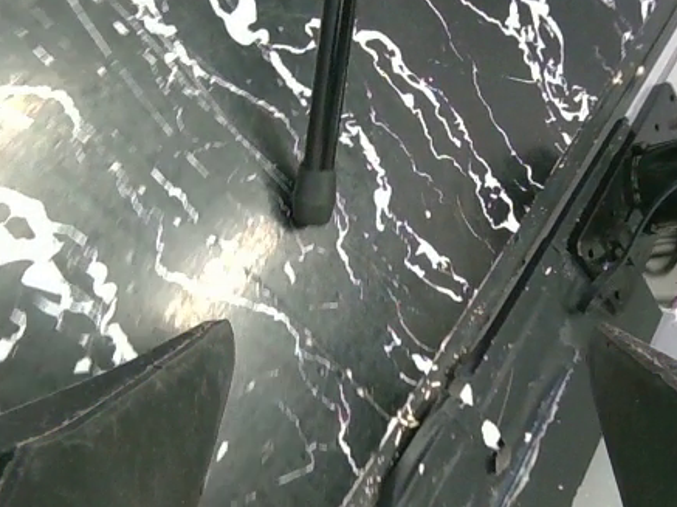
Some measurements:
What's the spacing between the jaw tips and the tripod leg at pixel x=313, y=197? The tripod leg at pixel x=313, y=197 lies roughly 122 millimeters from the fingertips.
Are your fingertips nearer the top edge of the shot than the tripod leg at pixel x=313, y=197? No.
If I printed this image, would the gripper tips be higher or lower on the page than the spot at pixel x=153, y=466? The gripper tips are higher in the image.
